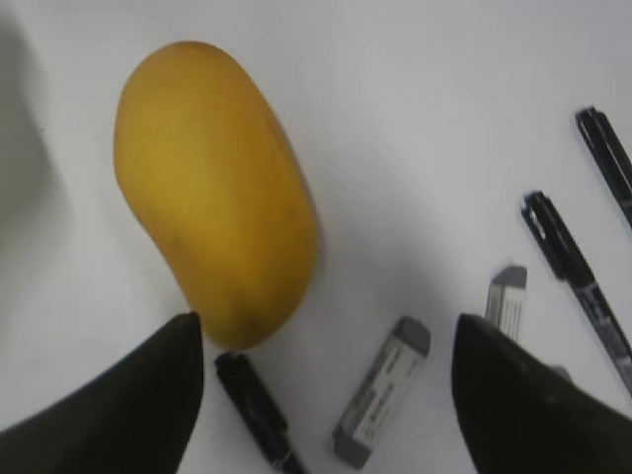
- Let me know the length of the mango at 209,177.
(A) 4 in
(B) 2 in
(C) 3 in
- A
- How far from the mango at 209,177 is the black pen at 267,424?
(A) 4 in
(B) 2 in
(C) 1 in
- A
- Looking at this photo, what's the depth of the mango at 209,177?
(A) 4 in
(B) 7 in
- B
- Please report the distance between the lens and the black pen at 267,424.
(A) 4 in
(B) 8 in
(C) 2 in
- B
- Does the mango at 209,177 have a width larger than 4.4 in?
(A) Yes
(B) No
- B
